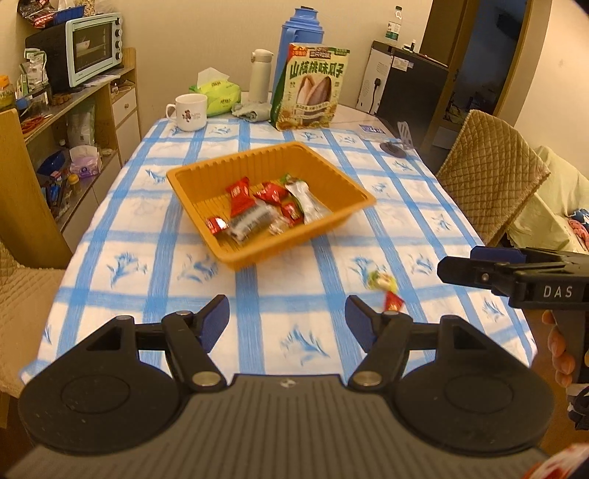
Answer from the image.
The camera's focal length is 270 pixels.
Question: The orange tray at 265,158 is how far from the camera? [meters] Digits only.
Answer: 0.492

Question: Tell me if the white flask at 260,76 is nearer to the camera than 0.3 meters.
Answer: no

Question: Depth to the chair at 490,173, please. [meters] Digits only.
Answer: 0.815

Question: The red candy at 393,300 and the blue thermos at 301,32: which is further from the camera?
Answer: blue thermos

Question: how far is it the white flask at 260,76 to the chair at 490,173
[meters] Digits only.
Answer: 0.904

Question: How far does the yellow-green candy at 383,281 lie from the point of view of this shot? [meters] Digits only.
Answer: 0.376

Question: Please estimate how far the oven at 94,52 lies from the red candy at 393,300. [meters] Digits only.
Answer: 1.411

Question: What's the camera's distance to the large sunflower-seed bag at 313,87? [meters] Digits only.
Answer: 0.647

